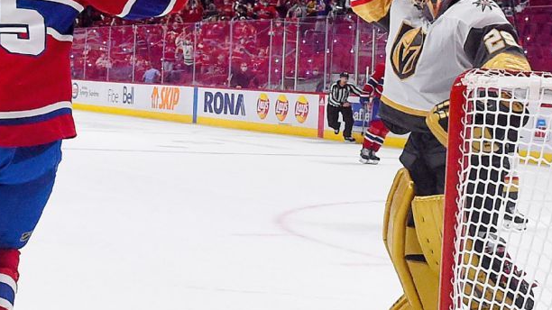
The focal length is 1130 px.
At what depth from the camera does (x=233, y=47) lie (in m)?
13.9

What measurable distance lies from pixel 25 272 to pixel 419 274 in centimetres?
153

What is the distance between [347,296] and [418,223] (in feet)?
2.68

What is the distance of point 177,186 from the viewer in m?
7.15

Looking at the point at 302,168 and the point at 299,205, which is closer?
the point at 299,205

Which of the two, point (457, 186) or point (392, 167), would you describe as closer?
point (457, 186)

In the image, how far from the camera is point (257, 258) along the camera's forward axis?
4.51 m

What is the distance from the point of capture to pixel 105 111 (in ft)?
54.4

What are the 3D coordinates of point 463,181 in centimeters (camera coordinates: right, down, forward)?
(30, 4, 179)

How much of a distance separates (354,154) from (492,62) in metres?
7.55

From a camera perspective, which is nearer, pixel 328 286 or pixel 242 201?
pixel 328 286

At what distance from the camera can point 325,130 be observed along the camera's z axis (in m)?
12.5

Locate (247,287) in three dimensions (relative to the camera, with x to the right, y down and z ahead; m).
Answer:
(-0.10, 0.45, 3.92)

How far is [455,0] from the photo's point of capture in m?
3.19

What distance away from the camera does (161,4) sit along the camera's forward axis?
2.35 m

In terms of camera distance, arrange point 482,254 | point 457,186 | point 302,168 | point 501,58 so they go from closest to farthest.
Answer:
point 457,186
point 482,254
point 501,58
point 302,168

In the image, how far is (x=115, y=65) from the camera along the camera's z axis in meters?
16.6

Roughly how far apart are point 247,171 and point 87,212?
8.76 ft

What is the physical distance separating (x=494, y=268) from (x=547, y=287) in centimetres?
58

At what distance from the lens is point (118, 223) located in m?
5.37

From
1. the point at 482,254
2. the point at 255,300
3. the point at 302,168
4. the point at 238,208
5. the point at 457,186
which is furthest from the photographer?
the point at 302,168

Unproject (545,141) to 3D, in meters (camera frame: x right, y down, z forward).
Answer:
(0.49, -0.03, 2.02)

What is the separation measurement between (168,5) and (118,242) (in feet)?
8.37
